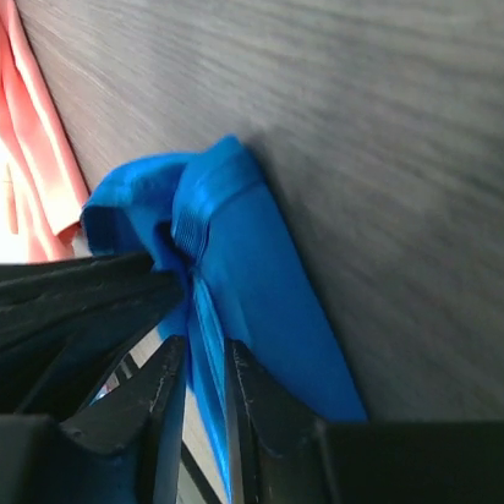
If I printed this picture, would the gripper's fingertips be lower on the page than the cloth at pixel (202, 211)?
yes
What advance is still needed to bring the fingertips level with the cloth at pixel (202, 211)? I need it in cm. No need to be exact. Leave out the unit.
1
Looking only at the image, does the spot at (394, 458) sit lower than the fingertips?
yes
